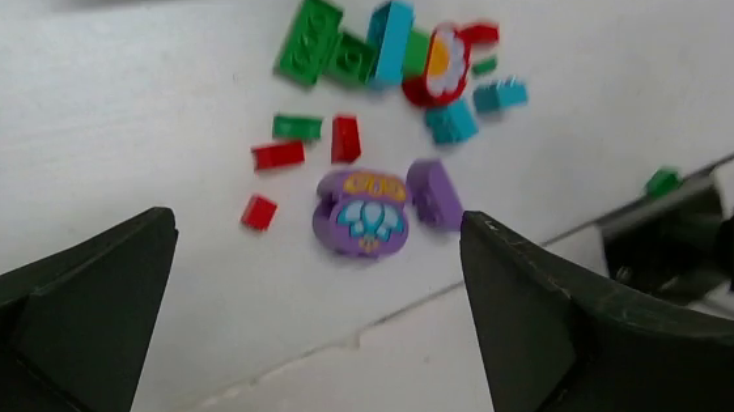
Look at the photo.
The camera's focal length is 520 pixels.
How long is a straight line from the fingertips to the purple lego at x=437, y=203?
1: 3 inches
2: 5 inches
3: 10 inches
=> 3
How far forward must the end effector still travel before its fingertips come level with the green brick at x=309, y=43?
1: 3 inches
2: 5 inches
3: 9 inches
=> 3
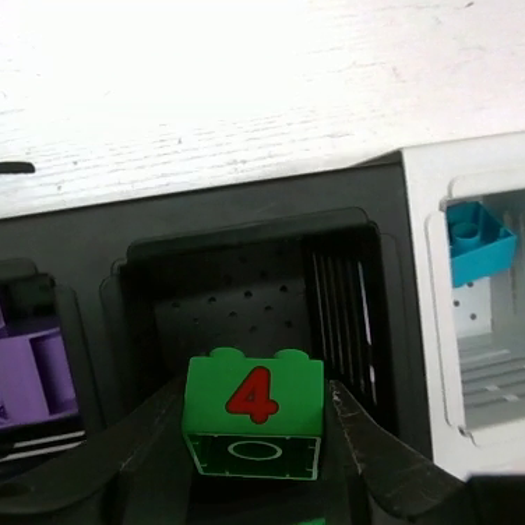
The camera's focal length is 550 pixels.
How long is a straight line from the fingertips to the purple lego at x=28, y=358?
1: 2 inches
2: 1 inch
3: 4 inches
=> 3
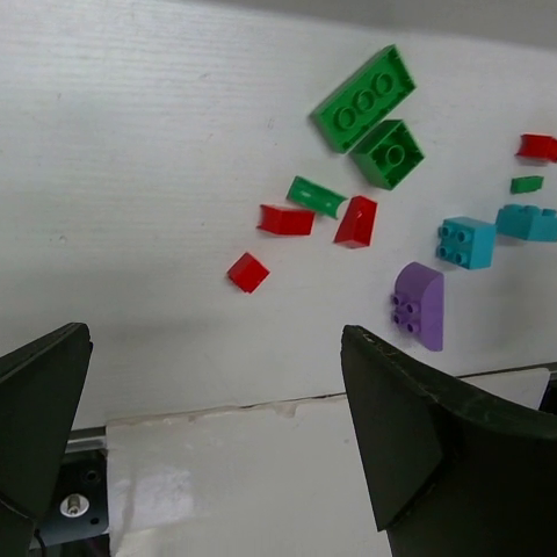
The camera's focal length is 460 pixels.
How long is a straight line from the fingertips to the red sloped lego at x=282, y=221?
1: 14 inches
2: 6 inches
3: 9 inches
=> 2
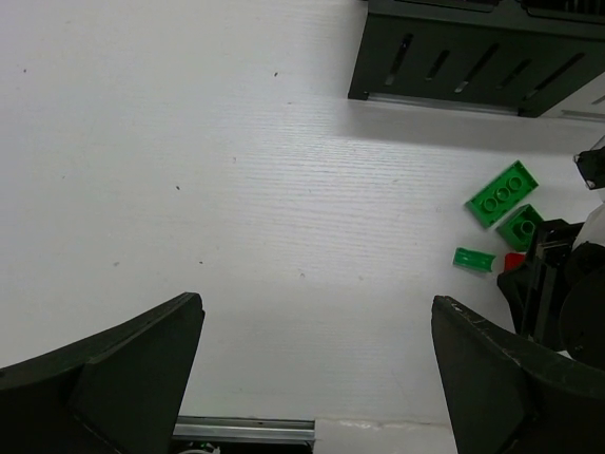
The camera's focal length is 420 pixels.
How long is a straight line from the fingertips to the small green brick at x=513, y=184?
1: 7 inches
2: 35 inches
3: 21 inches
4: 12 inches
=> 4
